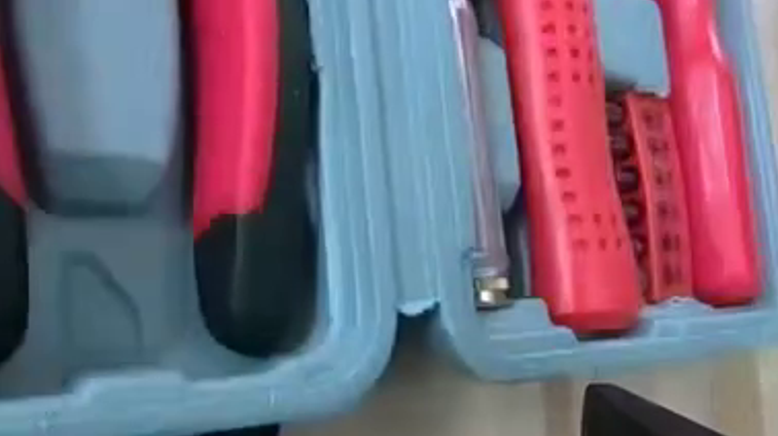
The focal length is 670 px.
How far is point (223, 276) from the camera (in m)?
0.085
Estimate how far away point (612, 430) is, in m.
0.094
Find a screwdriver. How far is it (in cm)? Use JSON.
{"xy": [702, 81], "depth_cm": 14.4}
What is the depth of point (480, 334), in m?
0.104
